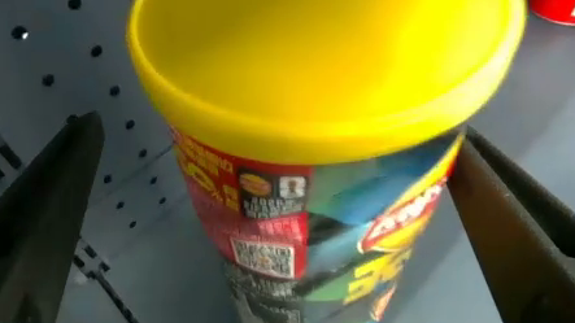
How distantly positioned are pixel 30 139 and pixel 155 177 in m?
0.087

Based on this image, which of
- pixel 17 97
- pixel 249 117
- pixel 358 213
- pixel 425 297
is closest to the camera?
pixel 249 117

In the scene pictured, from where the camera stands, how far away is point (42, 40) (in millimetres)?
172

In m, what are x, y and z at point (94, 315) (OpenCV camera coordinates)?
(-0.117, 0.094, 0.247)

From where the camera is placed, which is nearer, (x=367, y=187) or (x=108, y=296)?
(x=367, y=187)

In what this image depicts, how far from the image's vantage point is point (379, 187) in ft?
0.257

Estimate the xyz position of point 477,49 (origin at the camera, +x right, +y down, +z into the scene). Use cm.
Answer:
(2.9, -1.8, 6.9)

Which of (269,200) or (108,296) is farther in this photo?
(108,296)

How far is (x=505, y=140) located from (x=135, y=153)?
25.6 centimetres

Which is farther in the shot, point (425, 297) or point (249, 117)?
point (425, 297)

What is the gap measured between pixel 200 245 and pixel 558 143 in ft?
0.845

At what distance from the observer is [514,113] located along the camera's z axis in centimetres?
33.6

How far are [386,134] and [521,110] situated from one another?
1.041ft

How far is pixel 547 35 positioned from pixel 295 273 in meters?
0.391

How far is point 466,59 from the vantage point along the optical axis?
0.225 ft

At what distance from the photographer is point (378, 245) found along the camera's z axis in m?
0.101

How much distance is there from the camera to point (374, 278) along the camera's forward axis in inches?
4.66

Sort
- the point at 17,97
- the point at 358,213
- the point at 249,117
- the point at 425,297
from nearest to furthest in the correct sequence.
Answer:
1. the point at 249,117
2. the point at 358,213
3. the point at 17,97
4. the point at 425,297

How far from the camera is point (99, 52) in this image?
0.197m

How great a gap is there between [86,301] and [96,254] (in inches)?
1.12

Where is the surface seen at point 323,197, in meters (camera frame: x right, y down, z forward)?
(0.006, 0.007, 0.077)

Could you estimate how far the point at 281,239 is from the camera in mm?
91

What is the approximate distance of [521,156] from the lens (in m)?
0.311
